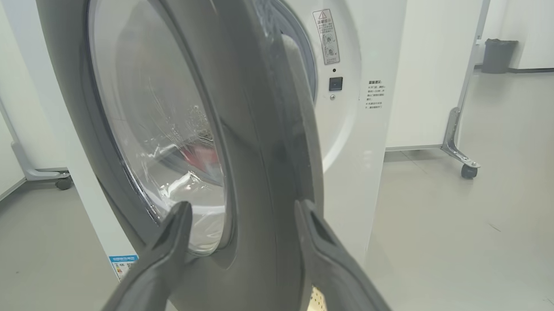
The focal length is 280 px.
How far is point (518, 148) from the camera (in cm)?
117.8
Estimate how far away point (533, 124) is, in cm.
138.0
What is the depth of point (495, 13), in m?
2.13
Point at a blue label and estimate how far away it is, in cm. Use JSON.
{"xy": [116, 259], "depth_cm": 59.0}
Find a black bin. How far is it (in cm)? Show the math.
Position in the image: (499, 47)
Edges: (497, 73), (502, 40)
Apparent size = √((502 - 497)² + (73 - 40)²) = 33 px
Actual size ≈ 26.2 cm
Depth = focal length · actual size / apparent size = 280 · 26.2 / 33 = 222.3 cm
